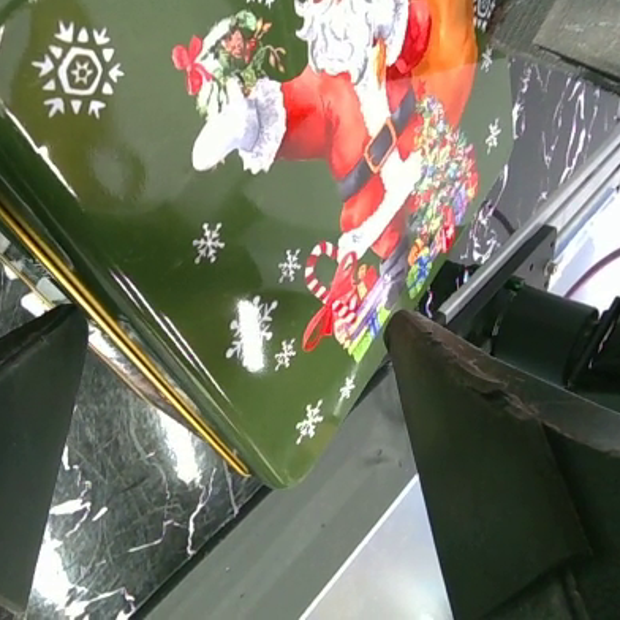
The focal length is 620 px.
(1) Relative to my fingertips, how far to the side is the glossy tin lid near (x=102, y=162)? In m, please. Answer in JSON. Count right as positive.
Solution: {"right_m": -0.021}
